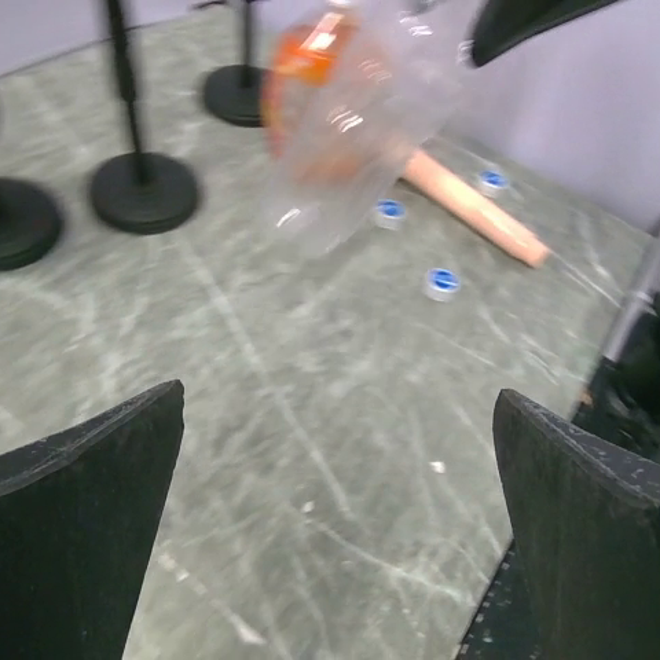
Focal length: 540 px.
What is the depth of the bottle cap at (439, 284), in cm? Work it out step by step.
Actual size ~ 3.4 cm
Edge pixels: (425, 284), (459, 284)
Size in the image = 459 - 425 = 34 px
Depth = focal length * actual size / size in the image = 540 * 3.4 / 34 = 54.0 cm
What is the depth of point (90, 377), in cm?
41.4
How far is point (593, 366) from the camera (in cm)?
50.8
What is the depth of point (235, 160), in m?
0.593
